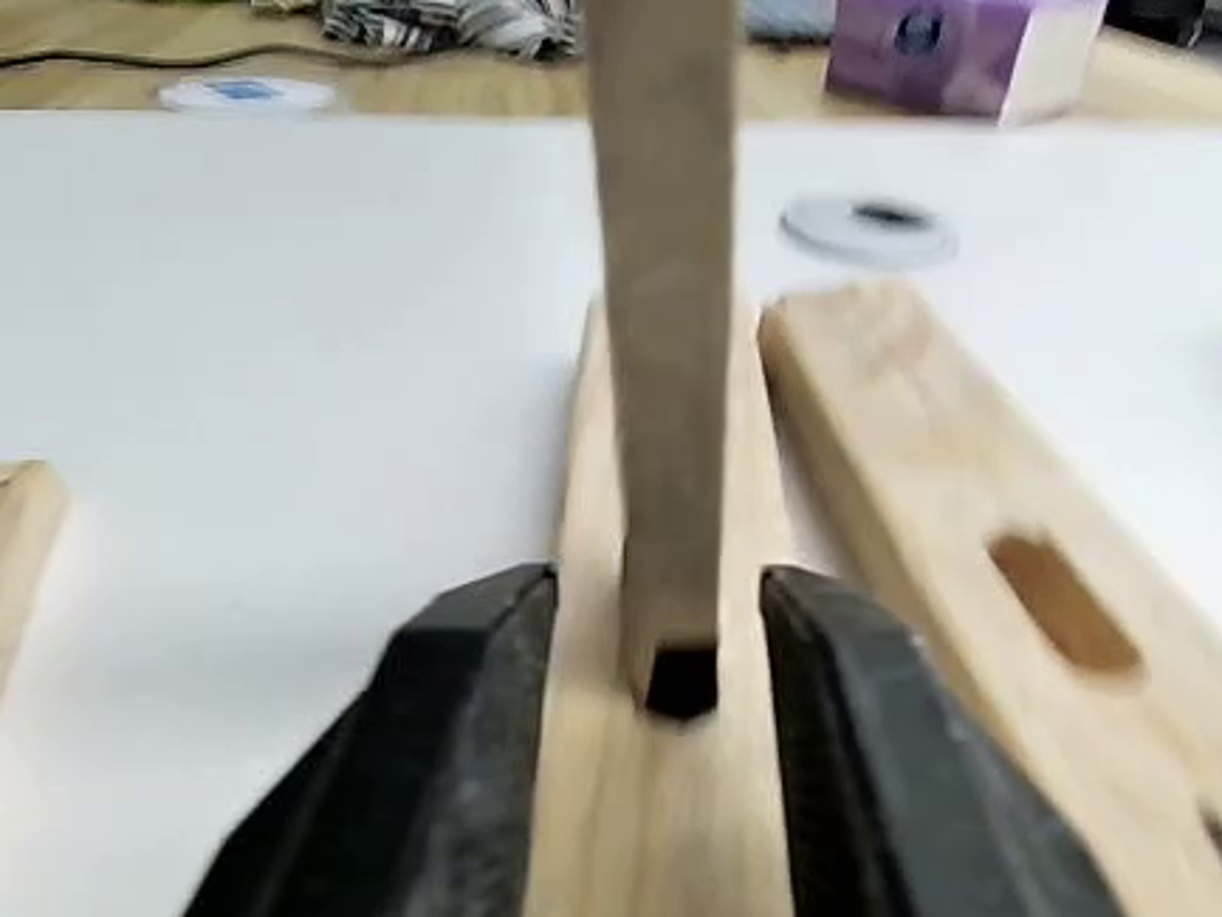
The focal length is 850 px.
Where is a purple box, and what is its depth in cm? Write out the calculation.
Position in the image: (994, 46)
Edge pixels: (835, 28), (1090, 53)
Size in the image = √((1090 - 835)² + (53 - 28)²) = 256 px
Real size ≈ 14.4 cm
Distance = focal length · real size / size in the image = 850 · 14.4 / 256 = 47.8 cm
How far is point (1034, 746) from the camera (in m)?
0.103
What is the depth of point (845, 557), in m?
0.154
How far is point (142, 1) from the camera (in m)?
0.566
